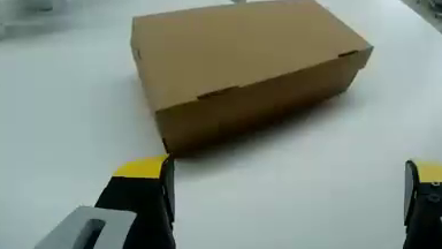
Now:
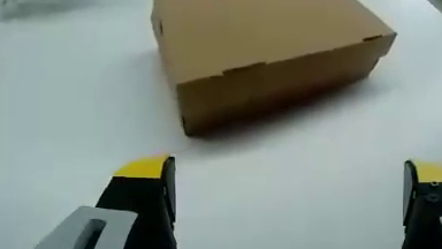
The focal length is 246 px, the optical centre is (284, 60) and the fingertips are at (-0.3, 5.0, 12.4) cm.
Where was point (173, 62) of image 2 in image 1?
[152, 87]
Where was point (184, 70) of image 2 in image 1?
[164, 94]
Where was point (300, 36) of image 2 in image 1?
[274, 56]
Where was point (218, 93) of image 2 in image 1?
[193, 118]
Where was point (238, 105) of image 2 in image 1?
[211, 129]
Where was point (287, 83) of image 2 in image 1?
[261, 103]
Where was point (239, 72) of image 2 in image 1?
[213, 96]
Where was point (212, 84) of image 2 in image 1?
[187, 109]
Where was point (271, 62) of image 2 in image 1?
[244, 86]
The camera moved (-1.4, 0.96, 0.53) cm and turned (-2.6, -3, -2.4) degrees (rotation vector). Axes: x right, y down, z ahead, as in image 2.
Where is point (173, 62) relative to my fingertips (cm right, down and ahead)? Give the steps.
Same point in image 1: (152, 87)
Lens distortion: too large to triangulate
Estimated depth ≈ 19.3 cm
Right of the camera ≈ -9.5 cm
Down from the camera ≈ 0.2 cm
From the fingertips = (right, down, depth) - fingertips = (-9.5, 0.2, 19.3) - (-0.3, 5.0, 12.4) = (-9.2, -4.8, 6.9) cm
Is that point where the fingertips would close? no
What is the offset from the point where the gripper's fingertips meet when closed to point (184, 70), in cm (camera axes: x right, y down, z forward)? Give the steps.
Same point in image 1: (164, 94)
Lens distortion: too large to triangulate
Estimated depth ≈ 19.0 cm
Right of the camera ≈ -8.3 cm
Down from the camera ≈ 0.9 cm
From the fingertips = (right, down, depth) - fingertips = (-8.3, 0.9, 19.0) - (-0.3, 5.0, 12.4) = (-8.0, -4.1, 6.6) cm
Is that point where the fingertips would close? no
